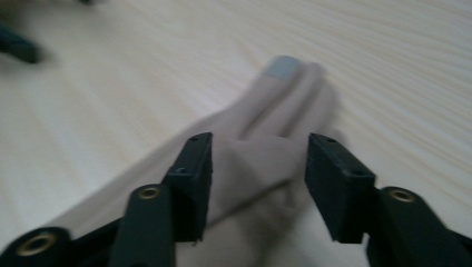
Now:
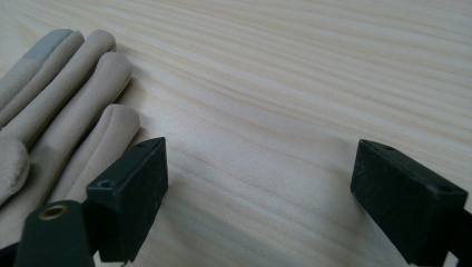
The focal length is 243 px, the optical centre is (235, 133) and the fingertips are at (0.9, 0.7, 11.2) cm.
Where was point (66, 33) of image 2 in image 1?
[292, 61]
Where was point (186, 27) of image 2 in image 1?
[374, 70]
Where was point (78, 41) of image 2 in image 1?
[300, 69]
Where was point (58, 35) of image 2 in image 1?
[288, 60]
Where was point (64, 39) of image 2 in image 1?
[292, 65]
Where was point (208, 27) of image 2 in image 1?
[394, 75]
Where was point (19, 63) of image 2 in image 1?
[263, 79]
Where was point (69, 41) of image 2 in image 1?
[296, 68]
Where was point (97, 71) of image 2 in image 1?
[318, 97]
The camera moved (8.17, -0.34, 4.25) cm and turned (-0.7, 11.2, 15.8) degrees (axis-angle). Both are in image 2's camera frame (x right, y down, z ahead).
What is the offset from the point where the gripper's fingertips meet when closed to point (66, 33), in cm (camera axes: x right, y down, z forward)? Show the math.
Same point in image 1: (292, 61)
Lens distortion: small
With the camera's turn undone = (292, 61) rotated by (0.7, -11.2, -15.8) degrees = (223, 53)
Parallax in x = 223 - 66 = 157 px
Pixels from centre = 223 - 235 = -12 px
Depth = (focal length * move right - pixels from centre * move ahead) / parallax = (243 * 8.17 - (-12) * 4.25) / 157 = (1985.31 - (-51)) / 157 = 2036.31 / 157 = 13.0 cm
Right of the camera ~ -9.2 cm
Down from the camera ~ -5.4 cm
Offset = (right, down, depth) - fingertips = (-9.2, -5.4, 13.0) - (0.9, 0.7, 11.2) = (-10.1, -6.1, 1.8) cm
Between the fingers? no
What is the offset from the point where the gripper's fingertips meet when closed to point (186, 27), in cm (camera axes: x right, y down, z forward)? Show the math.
Same point in image 1: (374, 70)
Lens distortion: small
With the camera's turn undone = (374, 70) rotated by (0.7, -11.2, -15.8) degrees = (297, 45)
Parallax in x = 297 - 186 = 111 px
Pixels from centre = 297 - 235 = 62 px
Depth = (focal length * move right - pixels from centre * move ahead) / parallax = (243 * 8.17 - 62 * 4.25) / 111 = (1985.31 - 263.5) / 111 = 1721.81 / 111 = 15.5 cm
Right of the camera = (x - centre x) * depth / focal length = (186 - 235) * 15.5 / 243 = -3.1 cm
Down from the camera = (y - centre y) * depth / focal length = (27 - 133) * 15.5 / 243 = -6.8 cm
Offset = (right, down, depth) - fingertips = (-3.1, -6.8, 15.5) - (0.9, 0.7, 11.2) = (-4.0, -7.5, 4.3) cm
Between the fingers? no
